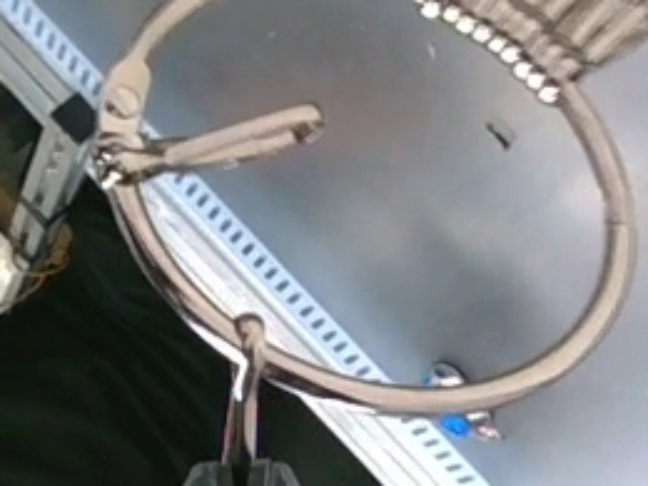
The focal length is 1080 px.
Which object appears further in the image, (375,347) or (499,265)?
(375,347)

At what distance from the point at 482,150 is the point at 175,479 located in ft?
2.143

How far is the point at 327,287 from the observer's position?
660 millimetres

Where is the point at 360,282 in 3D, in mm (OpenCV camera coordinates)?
(20, 24, 631)

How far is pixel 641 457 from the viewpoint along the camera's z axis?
55.8 centimetres

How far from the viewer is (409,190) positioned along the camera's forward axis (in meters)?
0.543

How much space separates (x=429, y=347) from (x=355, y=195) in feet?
0.355

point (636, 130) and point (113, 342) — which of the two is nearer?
point (636, 130)

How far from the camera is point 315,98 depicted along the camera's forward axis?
54.6 centimetres

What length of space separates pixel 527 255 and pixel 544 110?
88 mm

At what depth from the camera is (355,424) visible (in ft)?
2.500

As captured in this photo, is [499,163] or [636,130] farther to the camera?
[499,163]

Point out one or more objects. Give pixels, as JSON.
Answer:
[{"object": "large silver wire keyring", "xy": [626, 240]}]

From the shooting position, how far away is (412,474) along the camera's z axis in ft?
2.464

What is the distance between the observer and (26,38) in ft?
2.331

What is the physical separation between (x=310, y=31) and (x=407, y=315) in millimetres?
183

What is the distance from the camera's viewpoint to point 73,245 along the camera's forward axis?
1.028m

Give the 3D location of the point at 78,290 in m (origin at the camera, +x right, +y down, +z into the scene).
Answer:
(-0.248, 0.049, 1.068)
